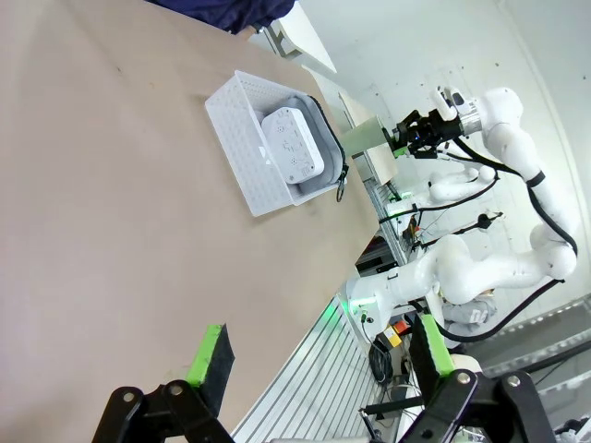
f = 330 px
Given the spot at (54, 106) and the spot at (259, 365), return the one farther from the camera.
The spot at (259, 365) is farther.
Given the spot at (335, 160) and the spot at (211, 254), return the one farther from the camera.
The spot at (335, 160) is farther.
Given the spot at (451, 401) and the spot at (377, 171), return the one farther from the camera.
The spot at (377, 171) is farther.
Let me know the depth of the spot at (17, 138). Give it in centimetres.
I'd estimate 20.9 centimetres.
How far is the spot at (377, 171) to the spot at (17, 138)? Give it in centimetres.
It's about 216.9 centimetres.
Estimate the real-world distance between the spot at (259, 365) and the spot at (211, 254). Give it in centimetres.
I'd say 14.8 centimetres.
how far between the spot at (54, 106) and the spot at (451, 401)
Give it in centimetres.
Roughly 36.7 centimetres.
